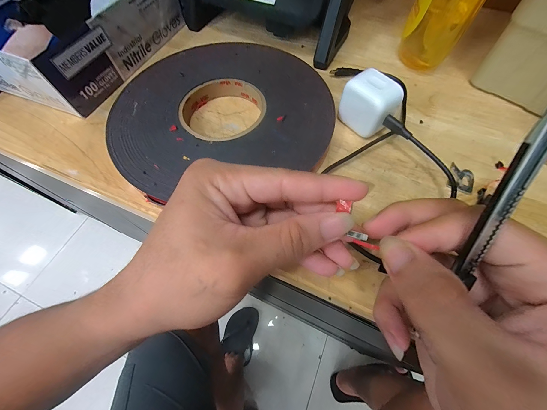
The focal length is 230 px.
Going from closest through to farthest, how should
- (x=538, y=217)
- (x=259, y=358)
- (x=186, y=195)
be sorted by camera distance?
(x=186, y=195) < (x=538, y=217) < (x=259, y=358)

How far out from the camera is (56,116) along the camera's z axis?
247 millimetres

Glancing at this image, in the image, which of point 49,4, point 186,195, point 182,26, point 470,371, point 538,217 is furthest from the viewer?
point 182,26

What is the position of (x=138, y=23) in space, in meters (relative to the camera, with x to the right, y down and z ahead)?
(-0.150, -0.203, 0.260)

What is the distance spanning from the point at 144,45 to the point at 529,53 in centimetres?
39.2

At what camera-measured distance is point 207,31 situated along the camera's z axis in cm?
31.5

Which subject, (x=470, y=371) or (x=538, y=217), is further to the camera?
(x=538, y=217)

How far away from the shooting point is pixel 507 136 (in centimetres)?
22.5

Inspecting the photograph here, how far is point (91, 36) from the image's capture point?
0.22 metres

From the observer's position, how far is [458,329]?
8.4 centimetres

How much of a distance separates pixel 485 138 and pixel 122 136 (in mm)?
342

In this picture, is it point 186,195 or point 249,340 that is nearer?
point 186,195

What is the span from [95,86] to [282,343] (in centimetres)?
93.0

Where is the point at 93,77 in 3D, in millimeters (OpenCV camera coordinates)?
(-184, -130, 237)

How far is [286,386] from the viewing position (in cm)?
80.7

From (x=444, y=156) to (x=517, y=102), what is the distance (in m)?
0.11

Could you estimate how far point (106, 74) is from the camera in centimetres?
24.7

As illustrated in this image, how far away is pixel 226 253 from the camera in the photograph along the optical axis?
0.11 m

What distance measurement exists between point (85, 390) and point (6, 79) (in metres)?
1.04

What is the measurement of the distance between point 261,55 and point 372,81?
12.9 cm

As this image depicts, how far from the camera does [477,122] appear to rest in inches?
9.22

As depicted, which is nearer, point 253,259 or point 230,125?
point 253,259

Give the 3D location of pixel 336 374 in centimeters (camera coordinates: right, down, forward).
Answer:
(22.1, 59.0, 80.9)
